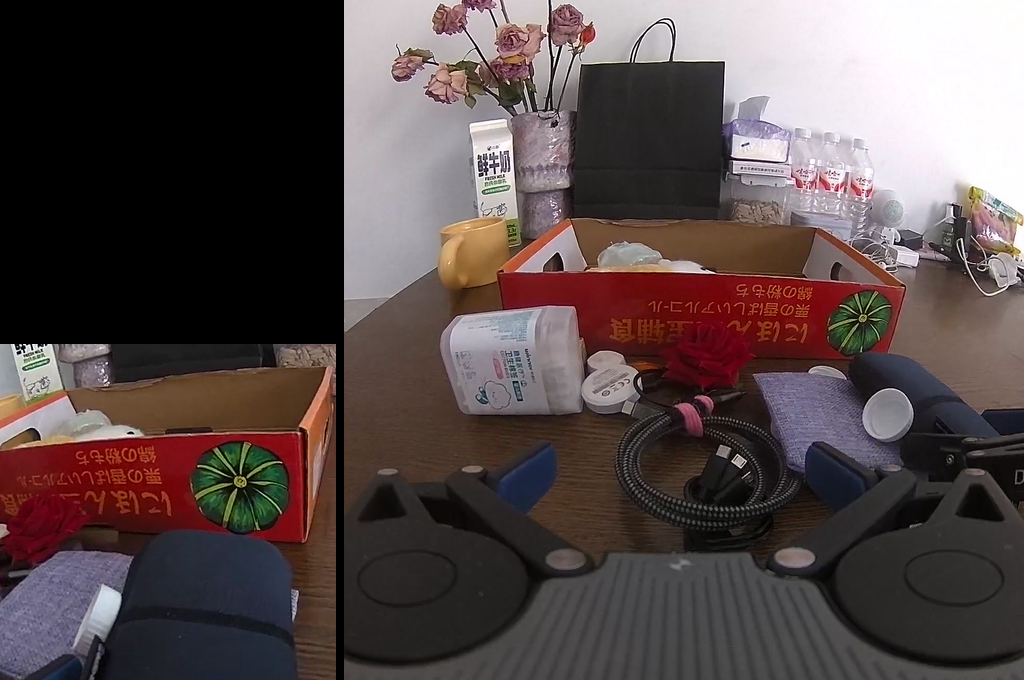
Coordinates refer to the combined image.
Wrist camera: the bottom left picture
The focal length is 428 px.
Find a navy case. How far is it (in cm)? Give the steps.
Location: (203, 638)
Edge pixels: (103, 654), (296, 654)
Apparent size = 296 - 103 = 193 px
Real size ~ 6.8 cm
Distance = focal length * real size / apparent size = 428 * 6.8 / 193 = 15.1 cm
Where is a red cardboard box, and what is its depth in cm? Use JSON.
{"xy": [129, 489], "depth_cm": 26.7}
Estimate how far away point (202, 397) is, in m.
0.445
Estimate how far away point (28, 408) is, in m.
0.429
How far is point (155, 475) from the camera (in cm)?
25.5
